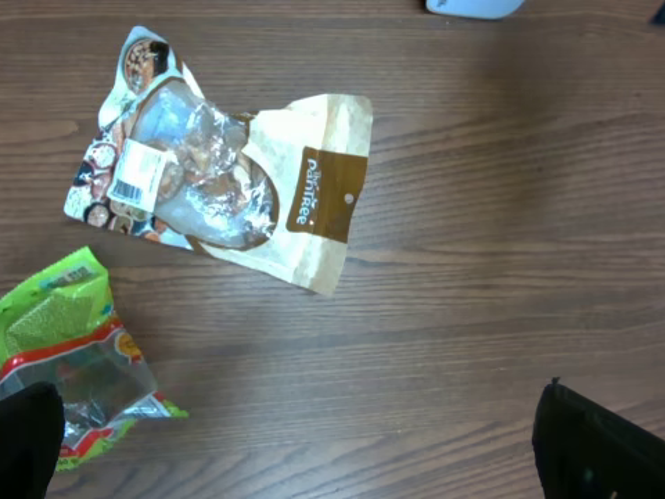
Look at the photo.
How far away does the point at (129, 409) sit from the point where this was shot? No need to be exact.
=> Approx. 28 cm
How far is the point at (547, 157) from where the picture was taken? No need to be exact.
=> Approx. 45 cm
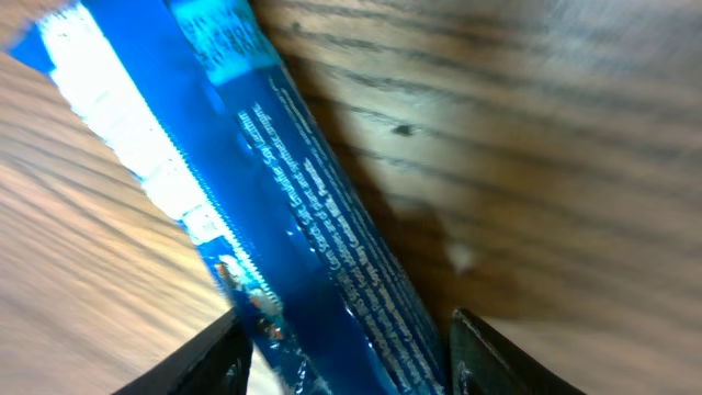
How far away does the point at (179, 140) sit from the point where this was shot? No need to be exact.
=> Approx. 7 cm
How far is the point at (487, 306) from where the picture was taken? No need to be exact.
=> Approx. 10 cm
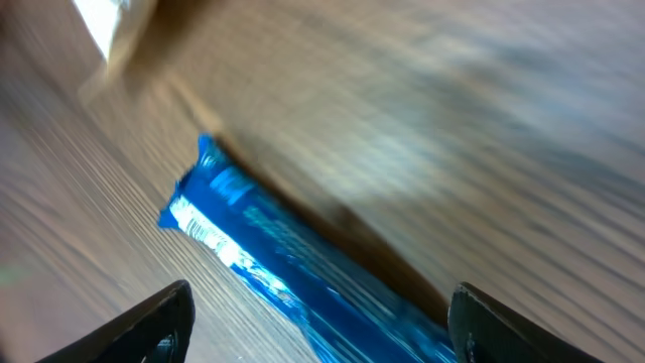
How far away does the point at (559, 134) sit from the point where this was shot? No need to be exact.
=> Approx. 13 cm
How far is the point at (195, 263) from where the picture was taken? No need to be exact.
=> Approx. 22 cm
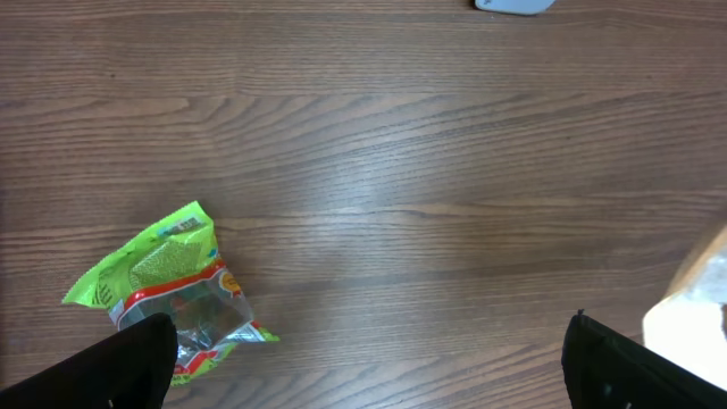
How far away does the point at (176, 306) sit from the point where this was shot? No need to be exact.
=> Approx. 30 cm
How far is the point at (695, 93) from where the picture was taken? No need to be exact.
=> Approx. 46 cm
